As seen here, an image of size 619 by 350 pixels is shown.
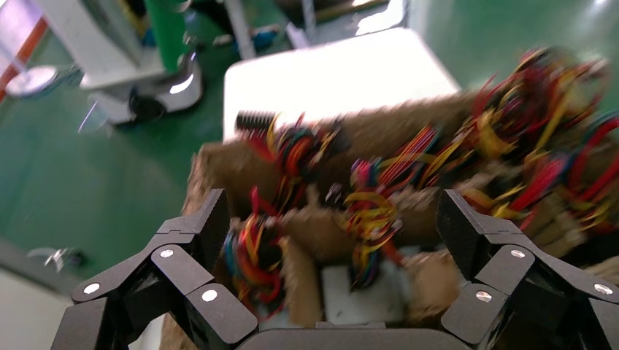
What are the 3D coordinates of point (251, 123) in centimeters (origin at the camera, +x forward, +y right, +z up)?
(33.6, -6.3, 5.8)

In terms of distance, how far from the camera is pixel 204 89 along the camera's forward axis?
2.099m

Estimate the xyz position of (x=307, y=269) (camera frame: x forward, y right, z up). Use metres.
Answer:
(0.320, -0.004, -0.092)

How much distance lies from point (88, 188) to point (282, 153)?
70.70 inches

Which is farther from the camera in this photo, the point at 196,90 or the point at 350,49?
the point at 196,90

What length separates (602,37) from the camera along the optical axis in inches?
65.10

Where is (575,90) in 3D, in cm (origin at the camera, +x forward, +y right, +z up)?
(29.5, 24.7, 8.3)

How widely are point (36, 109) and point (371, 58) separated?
252.1 centimetres

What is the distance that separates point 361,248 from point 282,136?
0.130 metres

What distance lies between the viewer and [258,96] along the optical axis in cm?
86.6

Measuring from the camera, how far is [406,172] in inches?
13.56

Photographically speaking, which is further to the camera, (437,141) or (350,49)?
(350,49)

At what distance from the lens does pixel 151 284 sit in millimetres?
93

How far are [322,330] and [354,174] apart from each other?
22.2 cm

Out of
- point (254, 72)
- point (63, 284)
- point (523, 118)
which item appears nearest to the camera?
point (523, 118)

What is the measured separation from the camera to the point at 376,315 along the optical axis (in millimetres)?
332

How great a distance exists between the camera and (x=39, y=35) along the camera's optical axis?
9.395 feet

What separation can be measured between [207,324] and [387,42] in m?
1.013

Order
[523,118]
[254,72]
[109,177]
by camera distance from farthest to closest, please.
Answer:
[109,177] → [254,72] → [523,118]

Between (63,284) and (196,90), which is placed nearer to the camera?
(63,284)

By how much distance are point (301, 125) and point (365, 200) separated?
94 mm

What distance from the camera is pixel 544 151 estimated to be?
0.307m

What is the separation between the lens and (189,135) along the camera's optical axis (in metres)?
1.828
